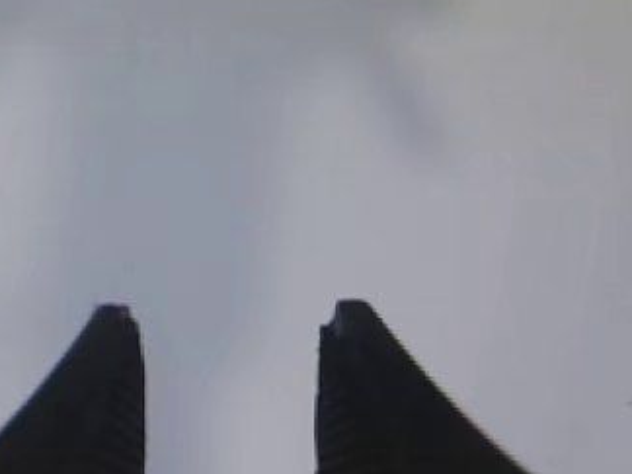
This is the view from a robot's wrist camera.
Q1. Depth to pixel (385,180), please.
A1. 13.0 in.

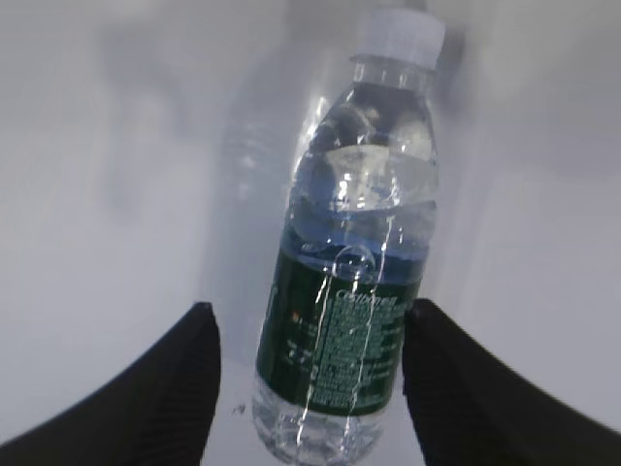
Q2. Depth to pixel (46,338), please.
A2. 10.1 in.

